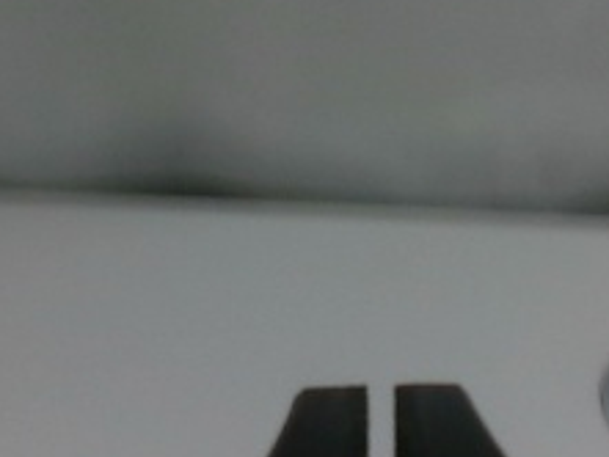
I'd like the distance from the camera to point (78, 78). No need to be exact. Answer: 56 cm
I'd like the distance from the camera to point (392, 262). No need to be exact. Answer: 60 cm
I'd like the distance from the camera to point (216, 282). No need to be exact. Answer: 58 cm
